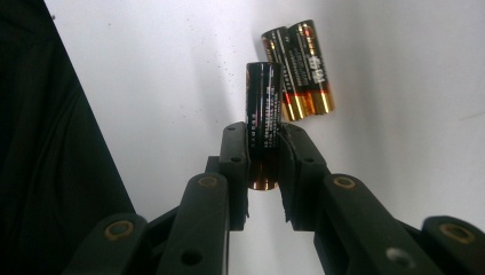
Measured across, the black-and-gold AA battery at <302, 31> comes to 1.2 centimeters.
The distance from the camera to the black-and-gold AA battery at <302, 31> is 12.5 centimeters.
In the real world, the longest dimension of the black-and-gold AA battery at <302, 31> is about 4.9 centimeters.
